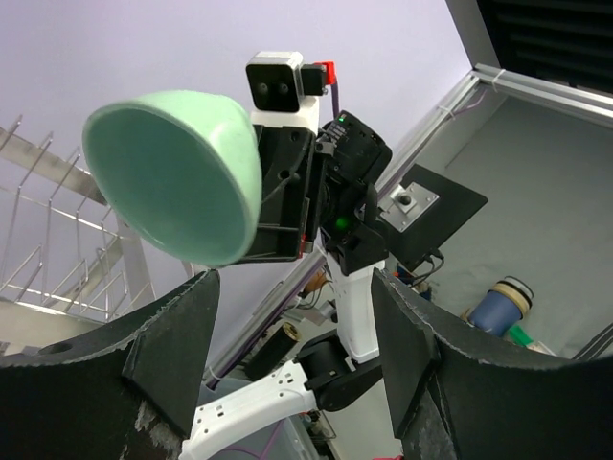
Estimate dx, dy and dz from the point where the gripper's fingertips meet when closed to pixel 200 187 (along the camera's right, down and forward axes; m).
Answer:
(-0.050, -0.048, 0.047)

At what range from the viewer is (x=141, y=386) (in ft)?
0.26

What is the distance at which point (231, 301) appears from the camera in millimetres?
818

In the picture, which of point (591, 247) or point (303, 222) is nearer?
point (303, 222)

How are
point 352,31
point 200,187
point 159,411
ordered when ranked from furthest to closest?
point 352,31 > point 200,187 > point 159,411

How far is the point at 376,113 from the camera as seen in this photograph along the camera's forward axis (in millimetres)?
725

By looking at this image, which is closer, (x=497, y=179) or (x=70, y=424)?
(x=70, y=424)

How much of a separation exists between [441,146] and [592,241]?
4.278ft

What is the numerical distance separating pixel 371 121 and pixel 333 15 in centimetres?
20.9

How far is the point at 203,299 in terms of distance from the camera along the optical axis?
12.9 cm

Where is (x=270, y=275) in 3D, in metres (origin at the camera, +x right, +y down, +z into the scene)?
(-0.093, 0.094, 0.831)

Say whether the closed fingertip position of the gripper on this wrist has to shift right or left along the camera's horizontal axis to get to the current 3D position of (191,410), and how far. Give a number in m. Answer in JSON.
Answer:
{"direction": "left", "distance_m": 0.030}

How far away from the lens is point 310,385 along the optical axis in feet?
1.67

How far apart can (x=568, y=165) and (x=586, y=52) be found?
777mm

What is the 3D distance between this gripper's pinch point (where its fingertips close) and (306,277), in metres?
0.70

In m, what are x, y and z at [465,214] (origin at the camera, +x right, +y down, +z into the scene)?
(0.305, -0.037, 0.744)

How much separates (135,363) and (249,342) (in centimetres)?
83.3

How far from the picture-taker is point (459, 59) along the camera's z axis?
2.464 feet

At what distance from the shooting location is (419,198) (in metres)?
0.87

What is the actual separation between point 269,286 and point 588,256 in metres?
2.47

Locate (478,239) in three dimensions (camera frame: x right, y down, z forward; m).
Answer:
(1.281, 0.047, 2.871)

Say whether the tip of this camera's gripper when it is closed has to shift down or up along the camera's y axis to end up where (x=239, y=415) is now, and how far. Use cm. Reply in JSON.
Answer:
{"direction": "down", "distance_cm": 22.1}

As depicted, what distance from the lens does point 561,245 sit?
8.286 ft

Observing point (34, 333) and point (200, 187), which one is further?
point (34, 333)

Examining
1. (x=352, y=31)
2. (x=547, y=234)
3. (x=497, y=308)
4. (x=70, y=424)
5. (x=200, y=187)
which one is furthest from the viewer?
(x=547, y=234)

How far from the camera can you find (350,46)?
61.5cm

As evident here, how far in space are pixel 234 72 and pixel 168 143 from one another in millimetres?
418
